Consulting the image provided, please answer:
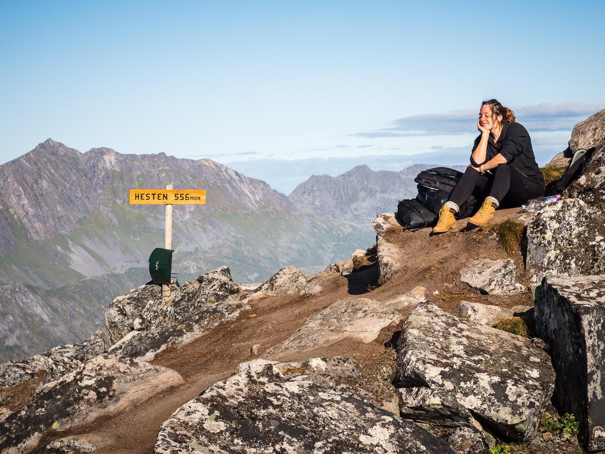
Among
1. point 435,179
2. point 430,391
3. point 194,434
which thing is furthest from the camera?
point 435,179

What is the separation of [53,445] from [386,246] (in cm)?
982

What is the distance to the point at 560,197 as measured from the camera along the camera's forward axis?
12.0 metres

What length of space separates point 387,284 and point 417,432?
262 inches

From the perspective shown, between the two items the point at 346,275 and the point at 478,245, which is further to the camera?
the point at 346,275

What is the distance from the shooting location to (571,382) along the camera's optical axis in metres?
7.69

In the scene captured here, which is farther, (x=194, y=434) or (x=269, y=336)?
(x=269, y=336)

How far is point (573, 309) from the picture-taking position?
761 centimetres

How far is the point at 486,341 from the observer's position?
8.72 meters

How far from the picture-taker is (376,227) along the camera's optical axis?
17107 millimetres

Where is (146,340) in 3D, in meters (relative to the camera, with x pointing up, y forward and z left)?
(-3.68, 17.44, 5.08)

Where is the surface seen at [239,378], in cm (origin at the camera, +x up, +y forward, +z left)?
(-216, 760, 90)

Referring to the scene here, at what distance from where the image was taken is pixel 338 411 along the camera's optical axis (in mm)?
7403

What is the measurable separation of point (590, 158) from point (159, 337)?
13383 millimetres

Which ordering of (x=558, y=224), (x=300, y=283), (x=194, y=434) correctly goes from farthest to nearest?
1. (x=300, y=283)
2. (x=558, y=224)
3. (x=194, y=434)

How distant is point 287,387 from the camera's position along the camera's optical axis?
7.70m

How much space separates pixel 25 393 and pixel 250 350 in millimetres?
12737

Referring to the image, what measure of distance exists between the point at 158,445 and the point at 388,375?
3.91 m

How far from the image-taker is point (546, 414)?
793 cm

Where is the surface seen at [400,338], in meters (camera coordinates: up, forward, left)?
(-1.89, 9.05, -1.66)

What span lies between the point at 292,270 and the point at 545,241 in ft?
32.9

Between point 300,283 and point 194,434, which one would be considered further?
point 300,283

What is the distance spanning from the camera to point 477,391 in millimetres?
7623
